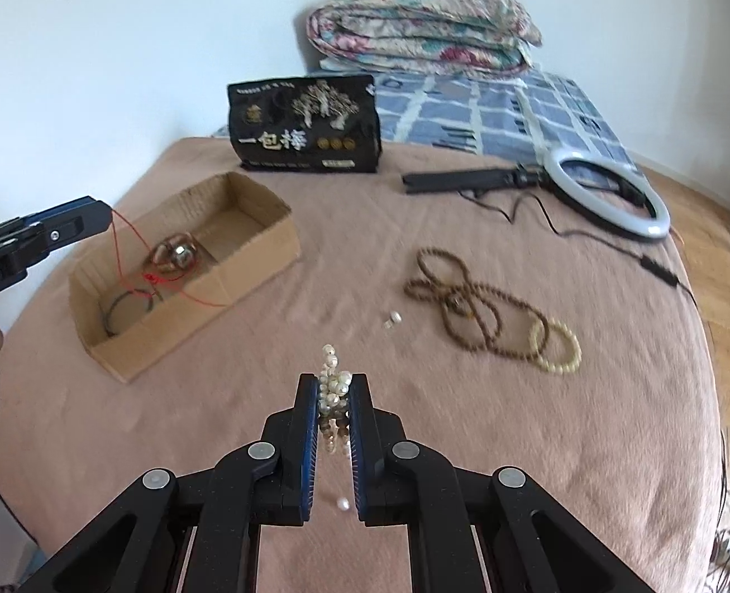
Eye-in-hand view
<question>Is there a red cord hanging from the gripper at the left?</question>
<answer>Yes, there is.</answer>
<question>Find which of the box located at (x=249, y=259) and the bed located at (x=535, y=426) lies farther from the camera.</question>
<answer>the box</answer>
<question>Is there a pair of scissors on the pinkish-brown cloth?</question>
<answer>No, there are no scissors on the cloth.</answer>
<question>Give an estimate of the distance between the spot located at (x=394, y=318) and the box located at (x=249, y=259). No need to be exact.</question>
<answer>0.15 metres</answer>
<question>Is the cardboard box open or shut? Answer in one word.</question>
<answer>Open</answer>
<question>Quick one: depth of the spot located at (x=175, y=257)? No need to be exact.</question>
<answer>0.36 metres</answer>
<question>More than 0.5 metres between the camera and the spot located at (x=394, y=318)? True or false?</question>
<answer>false</answer>
